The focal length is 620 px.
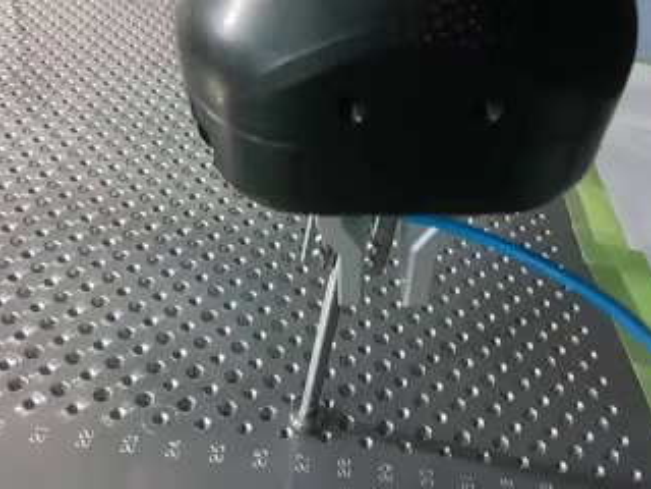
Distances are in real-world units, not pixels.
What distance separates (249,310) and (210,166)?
152mm

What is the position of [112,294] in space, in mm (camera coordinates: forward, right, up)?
(352, -120, -28)

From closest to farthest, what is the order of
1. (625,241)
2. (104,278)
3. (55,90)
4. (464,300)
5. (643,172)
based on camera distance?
1. (104,278)
2. (464,300)
3. (625,241)
4. (55,90)
5. (643,172)

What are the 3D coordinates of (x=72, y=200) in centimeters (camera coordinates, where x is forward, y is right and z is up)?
(41.1, -16.6, 2.9)

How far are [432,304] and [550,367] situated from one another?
78 millimetres

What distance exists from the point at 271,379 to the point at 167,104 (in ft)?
0.964

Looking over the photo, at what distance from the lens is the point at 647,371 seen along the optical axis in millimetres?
369

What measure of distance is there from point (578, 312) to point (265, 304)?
20.4 cm

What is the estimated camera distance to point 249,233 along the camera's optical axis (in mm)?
412

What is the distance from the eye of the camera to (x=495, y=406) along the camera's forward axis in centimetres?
33.3

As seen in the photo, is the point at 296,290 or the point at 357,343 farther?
the point at 296,290

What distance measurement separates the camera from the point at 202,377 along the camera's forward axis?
31.7 cm

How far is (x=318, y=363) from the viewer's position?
10.89 inches

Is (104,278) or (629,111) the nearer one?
(104,278)

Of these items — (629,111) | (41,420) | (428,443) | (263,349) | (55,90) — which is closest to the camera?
(41,420)

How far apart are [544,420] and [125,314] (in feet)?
0.770

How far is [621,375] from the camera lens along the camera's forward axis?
1.189 feet

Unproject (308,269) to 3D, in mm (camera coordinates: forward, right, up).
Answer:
(394, -11, -16)

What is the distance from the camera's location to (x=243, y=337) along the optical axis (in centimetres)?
34.2

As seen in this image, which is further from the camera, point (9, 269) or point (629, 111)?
point (629, 111)

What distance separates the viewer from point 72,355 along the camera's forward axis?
31.8 centimetres

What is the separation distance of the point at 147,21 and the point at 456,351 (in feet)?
1.603

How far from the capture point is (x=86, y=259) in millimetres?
370
